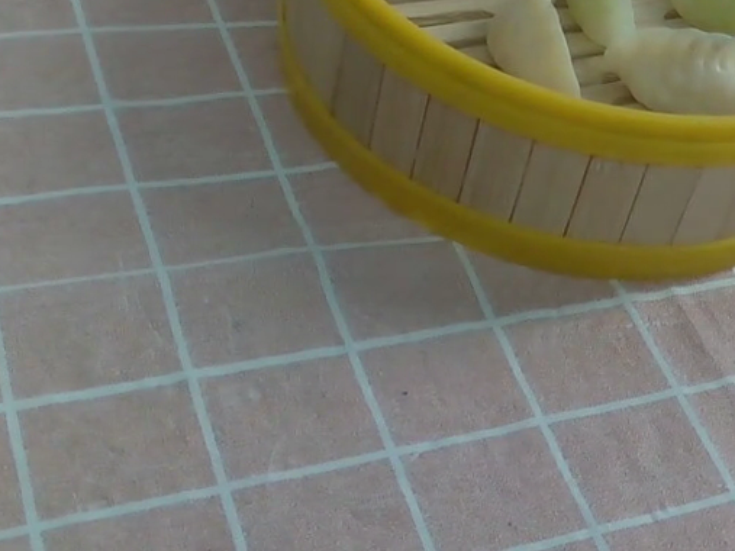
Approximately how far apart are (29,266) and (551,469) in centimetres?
16.6

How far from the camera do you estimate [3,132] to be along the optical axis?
1.440ft

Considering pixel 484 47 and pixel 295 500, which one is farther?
pixel 484 47

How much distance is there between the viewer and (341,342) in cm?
40.3

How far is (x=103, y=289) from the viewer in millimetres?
401

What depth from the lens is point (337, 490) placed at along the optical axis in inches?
14.39

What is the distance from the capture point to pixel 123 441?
1.201ft

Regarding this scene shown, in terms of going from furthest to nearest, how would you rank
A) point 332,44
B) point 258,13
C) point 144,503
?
point 258,13
point 332,44
point 144,503

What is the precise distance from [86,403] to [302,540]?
7.2 centimetres

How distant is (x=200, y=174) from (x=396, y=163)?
6.6cm

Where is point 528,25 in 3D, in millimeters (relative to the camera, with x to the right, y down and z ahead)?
(57, -89, 461)

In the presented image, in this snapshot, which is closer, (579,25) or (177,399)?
(177,399)

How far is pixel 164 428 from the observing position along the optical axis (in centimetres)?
37.1

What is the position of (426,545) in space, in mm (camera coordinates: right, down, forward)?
(16, 74, 357)

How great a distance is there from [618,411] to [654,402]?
0.014 meters

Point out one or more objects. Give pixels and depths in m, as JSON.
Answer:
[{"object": "dumplings", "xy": [687, 70], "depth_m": 0.434}, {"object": "steamer", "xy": [560, 174], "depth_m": 0.398}]

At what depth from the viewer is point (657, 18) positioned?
0.492m

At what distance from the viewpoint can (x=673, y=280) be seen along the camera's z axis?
448mm
